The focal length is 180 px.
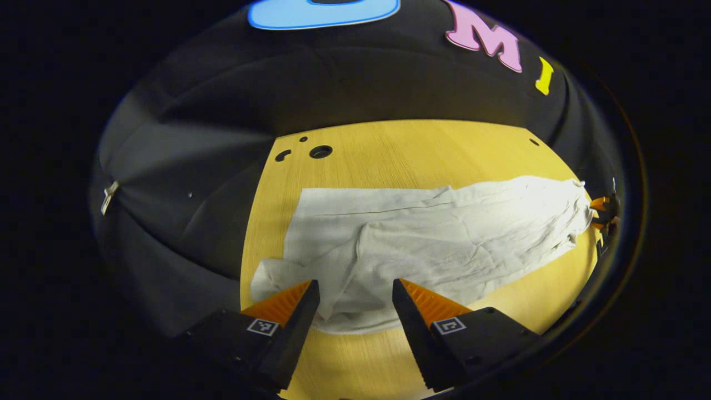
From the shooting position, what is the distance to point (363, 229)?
225 millimetres

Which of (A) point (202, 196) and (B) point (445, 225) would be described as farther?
(A) point (202, 196)

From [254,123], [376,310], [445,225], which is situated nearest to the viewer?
[376,310]

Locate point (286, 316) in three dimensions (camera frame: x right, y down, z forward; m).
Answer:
(-0.037, 0.071, 0.073)

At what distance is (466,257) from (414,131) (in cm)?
37.7

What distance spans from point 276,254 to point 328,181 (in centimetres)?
15.8

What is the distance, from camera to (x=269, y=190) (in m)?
0.30

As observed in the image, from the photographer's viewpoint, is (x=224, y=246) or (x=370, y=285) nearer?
(x=370, y=285)

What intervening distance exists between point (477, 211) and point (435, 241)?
0.10 meters

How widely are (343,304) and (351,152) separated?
315 millimetres

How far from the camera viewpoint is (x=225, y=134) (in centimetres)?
33.0

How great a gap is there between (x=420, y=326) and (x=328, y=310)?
0.409 feet

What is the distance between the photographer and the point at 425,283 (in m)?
0.17

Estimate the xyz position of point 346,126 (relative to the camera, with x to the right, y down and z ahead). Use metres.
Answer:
(-0.023, -0.244, 0.458)

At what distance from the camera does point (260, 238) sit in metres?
0.23

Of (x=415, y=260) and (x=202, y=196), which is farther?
(x=202, y=196)

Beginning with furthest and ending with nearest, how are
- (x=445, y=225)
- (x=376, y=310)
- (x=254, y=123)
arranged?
(x=254, y=123) → (x=445, y=225) → (x=376, y=310)

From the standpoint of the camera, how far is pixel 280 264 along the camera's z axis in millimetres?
194

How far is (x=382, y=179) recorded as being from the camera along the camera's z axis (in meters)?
0.29

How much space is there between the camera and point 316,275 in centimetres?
18.4

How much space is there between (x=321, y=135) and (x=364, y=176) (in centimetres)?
22.0

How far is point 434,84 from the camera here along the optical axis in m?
0.32

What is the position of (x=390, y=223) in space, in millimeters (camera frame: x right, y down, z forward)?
(47, 30, 228)
